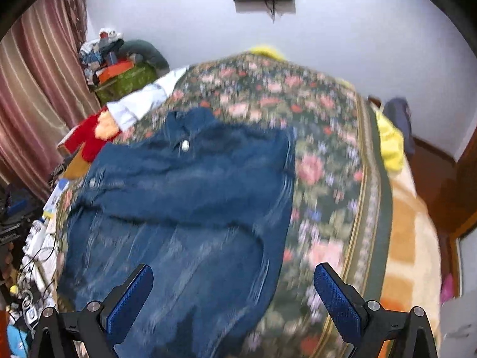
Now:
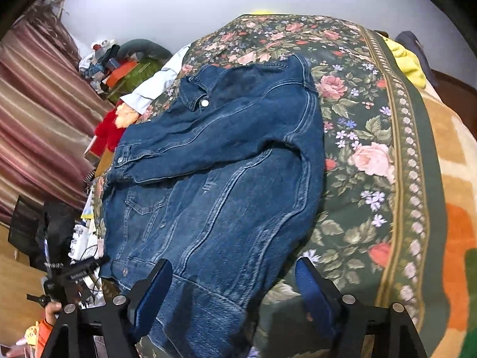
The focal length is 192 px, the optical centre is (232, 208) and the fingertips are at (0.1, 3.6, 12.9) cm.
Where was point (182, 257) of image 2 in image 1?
[150, 319]
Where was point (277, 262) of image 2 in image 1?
[229, 348]
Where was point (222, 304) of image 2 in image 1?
out of view
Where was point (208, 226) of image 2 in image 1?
[174, 296]
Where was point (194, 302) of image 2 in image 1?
out of view
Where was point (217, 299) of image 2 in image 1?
out of view
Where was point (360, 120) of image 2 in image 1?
[326, 212]
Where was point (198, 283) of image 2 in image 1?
[167, 348]
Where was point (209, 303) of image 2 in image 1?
out of view
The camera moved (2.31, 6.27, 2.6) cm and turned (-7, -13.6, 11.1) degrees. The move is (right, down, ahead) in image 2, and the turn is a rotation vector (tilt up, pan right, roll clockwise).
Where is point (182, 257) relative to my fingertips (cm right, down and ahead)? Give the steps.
Same point in image 1: (150, 319)
Lens distortion: too large to triangulate
Depth by eye ~ 16.5 cm
Right of the camera ~ -4.6 cm
Down from the camera ~ 4.4 cm
Offset = (right, down, depth) - fingertips = (-4.6, 4.4, 16.5) - (0.1, 3.6, 12.9) = (-4.7, 0.8, 3.6) cm
Between the fingers? no
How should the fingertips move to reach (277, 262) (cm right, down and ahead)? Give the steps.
Same point in image 1: (229, 348)
Lens distortion: too large to triangulate
Depth by eye ~ 11.7 cm
Right of the camera ~ 2.9 cm
Down from the camera ~ 3.5 cm
Offset = (right, down, depth) - fingertips = (2.9, 3.5, 11.7) - (0.1, 3.6, 12.9) = (2.8, -0.1, -1.2) cm
Between the fingers? maybe
